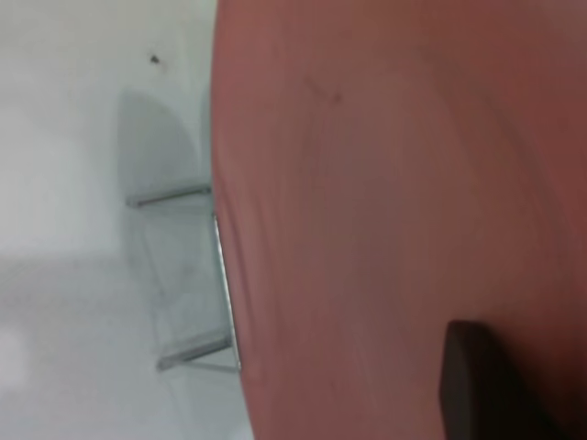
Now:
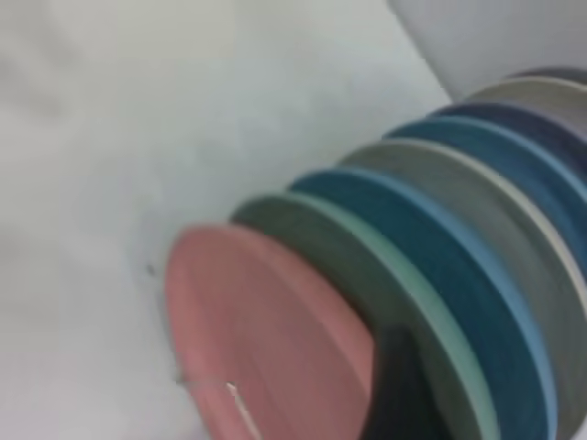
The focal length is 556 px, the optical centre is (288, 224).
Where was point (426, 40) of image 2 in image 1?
out of view
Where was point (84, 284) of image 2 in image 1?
[69, 54]
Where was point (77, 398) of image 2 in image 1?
[21, 187]
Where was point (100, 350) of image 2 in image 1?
[65, 142]
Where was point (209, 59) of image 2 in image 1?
out of view
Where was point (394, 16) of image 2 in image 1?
out of view
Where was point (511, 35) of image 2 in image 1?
out of view
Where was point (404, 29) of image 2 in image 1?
out of view
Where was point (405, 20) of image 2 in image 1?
out of view
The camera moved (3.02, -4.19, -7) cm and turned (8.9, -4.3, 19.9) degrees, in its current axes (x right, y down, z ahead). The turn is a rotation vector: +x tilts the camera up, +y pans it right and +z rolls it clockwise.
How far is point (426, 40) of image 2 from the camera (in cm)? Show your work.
Same point in image 1: out of view, so can't triangulate
Depth by eye ≈ 53.5 cm
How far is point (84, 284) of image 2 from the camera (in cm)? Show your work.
Same point in image 1: (69, 54)
Lens distortion: small
Corrected for the turn = (69, 54) rotated by (-8.9, 4.3, -19.9) degrees = (92, 219)
Disparity in y = 219 − 284 = -65 px
Pixels from centre = 219 − 224 = -5 px
Depth = (focal length × move down − pixels from centre × move ahead) ÷ disparity = (556 × (-4.19) − (-5) × (-7)) ÷ (-65) = (-2329.64 − 35) ÷ (-65) = -2364.64 ÷ (-65) = 36.4 cm
